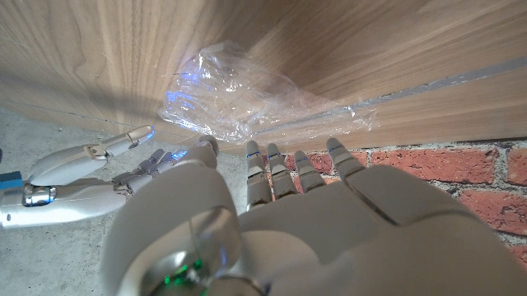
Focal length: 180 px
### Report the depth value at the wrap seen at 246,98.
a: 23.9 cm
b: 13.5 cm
a

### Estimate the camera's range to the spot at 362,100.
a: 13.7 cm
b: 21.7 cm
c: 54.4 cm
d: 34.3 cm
b

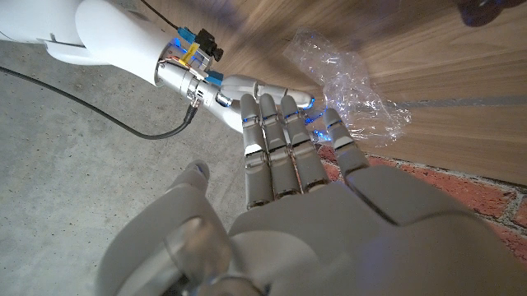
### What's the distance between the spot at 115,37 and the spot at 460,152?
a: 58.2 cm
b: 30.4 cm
a

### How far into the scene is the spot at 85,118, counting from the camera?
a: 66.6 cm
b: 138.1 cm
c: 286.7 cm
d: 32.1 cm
a

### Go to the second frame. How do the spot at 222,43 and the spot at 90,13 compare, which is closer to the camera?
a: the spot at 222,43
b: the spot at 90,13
b

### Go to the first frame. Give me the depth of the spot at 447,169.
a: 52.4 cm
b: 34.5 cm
b

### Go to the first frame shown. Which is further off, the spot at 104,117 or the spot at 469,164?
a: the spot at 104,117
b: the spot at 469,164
a

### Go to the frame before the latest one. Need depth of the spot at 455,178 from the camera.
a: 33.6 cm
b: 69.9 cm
a

